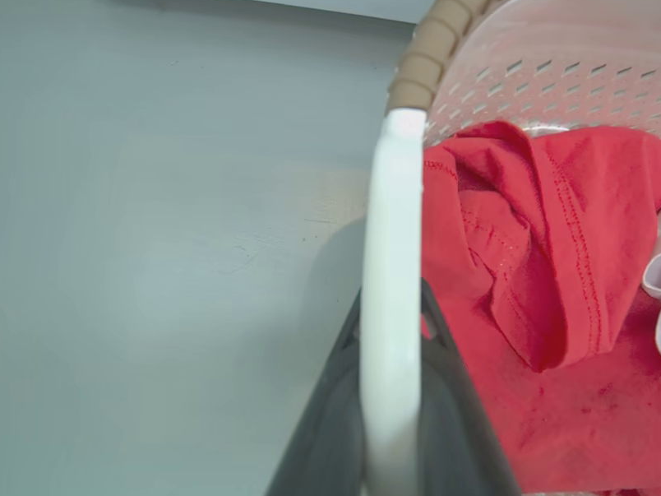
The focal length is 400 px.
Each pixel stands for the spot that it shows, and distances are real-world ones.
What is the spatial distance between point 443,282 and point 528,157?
6.9 centimetres

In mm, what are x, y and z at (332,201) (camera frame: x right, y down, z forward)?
(2, -27, 234)

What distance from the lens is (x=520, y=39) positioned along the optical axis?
0.126 metres

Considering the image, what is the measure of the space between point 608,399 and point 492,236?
0.097 m

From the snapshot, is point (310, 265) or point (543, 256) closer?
point (543, 256)

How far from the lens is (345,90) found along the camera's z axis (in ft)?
0.789

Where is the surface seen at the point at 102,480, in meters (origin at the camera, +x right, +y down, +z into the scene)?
(-0.117, 0.120, 0.211)

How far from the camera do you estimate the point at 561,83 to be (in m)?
0.152

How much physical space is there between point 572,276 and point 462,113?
83mm

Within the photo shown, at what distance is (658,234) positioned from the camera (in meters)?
0.179

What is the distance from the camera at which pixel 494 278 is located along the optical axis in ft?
0.497

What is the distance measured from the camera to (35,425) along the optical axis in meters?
0.211

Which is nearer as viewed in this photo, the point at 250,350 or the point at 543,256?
the point at 543,256

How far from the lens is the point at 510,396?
0.527ft

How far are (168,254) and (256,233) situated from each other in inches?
1.85

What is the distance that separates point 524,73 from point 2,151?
24.9cm

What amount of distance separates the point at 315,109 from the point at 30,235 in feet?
0.527

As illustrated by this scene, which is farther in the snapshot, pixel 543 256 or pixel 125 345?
pixel 125 345

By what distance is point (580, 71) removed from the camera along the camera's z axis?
145 millimetres

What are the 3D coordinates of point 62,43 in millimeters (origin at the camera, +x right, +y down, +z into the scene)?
(-138, -106, 228)

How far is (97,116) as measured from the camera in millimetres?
227
